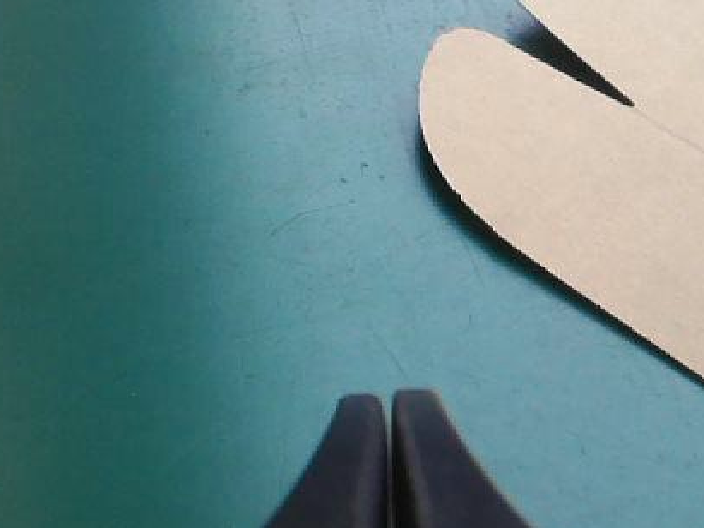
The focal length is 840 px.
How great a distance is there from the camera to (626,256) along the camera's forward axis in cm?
34.1

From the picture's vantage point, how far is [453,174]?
371 mm

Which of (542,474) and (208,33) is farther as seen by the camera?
(208,33)

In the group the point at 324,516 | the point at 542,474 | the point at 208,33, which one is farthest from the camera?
the point at 208,33

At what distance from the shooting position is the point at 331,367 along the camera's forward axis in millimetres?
309

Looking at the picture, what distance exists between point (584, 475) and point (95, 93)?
279mm

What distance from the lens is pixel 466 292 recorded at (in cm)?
33.0

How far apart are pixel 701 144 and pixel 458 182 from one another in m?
0.117

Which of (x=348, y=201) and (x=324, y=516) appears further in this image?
(x=348, y=201)

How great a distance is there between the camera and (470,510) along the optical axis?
0.280 ft

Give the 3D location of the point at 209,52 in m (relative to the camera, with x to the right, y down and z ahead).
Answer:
(-0.071, -0.107, 0.426)

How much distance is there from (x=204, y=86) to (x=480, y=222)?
0.502 feet

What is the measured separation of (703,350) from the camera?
0.312m

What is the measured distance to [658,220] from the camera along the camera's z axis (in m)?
0.354

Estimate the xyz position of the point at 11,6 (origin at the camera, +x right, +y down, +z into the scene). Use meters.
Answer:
(-0.178, -0.136, 0.449)

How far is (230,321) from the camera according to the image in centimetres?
32.2

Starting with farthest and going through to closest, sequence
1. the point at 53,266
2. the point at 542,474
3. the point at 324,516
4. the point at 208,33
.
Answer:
the point at 208,33
the point at 53,266
the point at 542,474
the point at 324,516

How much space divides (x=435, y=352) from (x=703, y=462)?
9.7 cm

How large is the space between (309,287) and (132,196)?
0.298 ft

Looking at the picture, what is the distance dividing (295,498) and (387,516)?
0.054 feet

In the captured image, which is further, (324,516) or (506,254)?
(506,254)

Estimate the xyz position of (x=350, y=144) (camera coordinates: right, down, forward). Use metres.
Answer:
(-0.001, -0.054, 0.383)

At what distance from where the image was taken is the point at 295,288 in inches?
13.04
